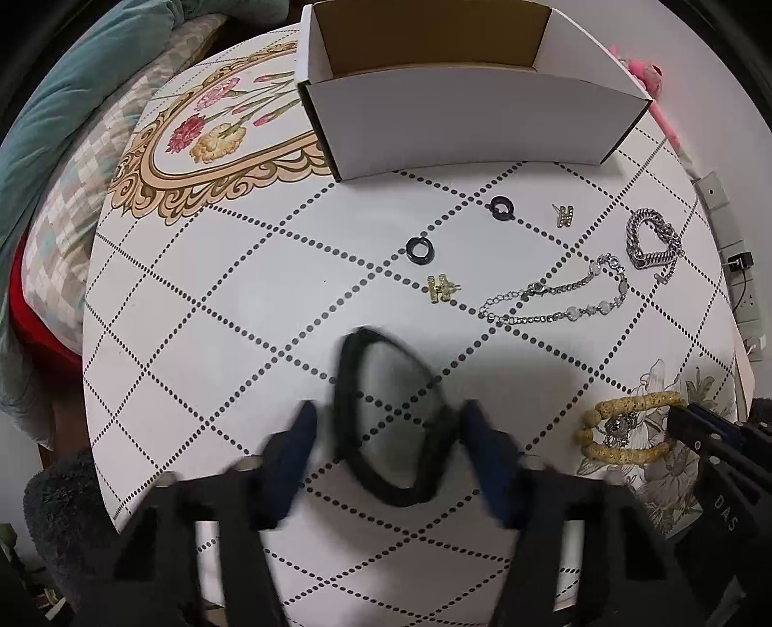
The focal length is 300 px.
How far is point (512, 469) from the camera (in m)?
0.08
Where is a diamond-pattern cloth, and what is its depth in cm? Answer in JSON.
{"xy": [221, 310], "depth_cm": 14.3}
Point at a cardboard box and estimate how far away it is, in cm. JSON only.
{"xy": [400, 83], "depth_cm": 8.7}
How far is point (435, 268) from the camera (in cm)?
13.8
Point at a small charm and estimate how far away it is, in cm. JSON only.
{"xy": [440, 290], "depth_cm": 13.5}
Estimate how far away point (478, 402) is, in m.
0.13
